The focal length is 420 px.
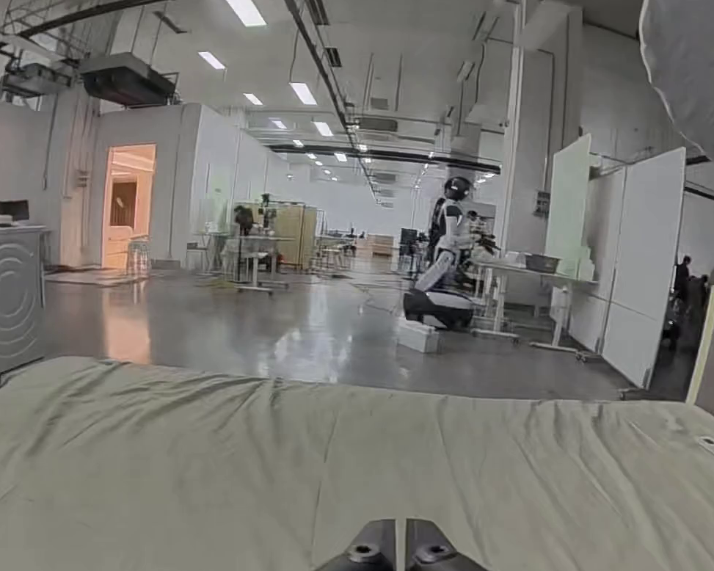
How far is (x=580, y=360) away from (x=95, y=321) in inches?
183.43

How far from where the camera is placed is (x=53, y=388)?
82.5cm

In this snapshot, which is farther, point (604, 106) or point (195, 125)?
point (195, 125)

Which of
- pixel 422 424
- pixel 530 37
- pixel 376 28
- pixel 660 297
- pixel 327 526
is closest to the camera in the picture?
pixel 327 526

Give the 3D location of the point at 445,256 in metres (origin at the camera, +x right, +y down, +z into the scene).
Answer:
(0.879, -0.302, 4.146)

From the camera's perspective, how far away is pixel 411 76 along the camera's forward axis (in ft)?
24.15

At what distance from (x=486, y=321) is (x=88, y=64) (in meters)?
7.10

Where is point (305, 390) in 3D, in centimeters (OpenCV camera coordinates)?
(-12.9, 25.3, 99.8)

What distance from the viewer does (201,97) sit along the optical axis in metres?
7.17

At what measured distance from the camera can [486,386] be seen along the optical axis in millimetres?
2588

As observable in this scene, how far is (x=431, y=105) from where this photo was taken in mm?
7688

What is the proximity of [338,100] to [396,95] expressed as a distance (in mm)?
1146

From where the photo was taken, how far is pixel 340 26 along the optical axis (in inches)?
257.06

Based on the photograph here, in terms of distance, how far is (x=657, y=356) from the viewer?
7.607 feet

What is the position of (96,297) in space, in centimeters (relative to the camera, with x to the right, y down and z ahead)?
(-331.5, 5.7, 470.6)

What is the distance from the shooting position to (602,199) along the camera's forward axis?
3591 mm

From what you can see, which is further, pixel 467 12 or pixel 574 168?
pixel 467 12

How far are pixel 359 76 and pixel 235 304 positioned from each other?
5.28m

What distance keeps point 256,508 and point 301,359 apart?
2519 millimetres

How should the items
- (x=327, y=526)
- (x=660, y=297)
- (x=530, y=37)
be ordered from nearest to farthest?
(x=327, y=526) → (x=660, y=297) → (x=530, y=37)

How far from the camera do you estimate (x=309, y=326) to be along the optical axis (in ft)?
13.19

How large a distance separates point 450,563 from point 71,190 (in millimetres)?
8136
